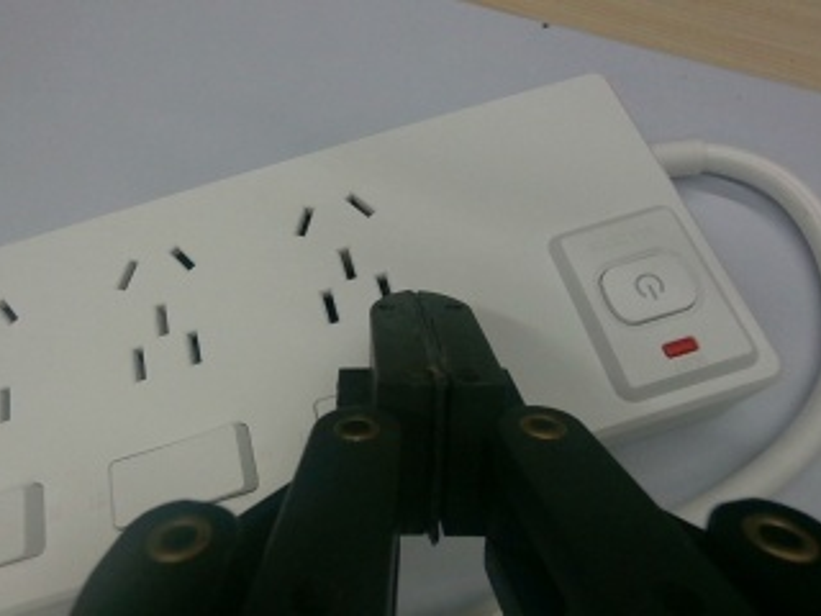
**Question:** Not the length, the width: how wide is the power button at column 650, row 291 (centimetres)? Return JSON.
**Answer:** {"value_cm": 1.3}

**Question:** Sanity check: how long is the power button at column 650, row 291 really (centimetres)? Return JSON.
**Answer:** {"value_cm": 1.9}

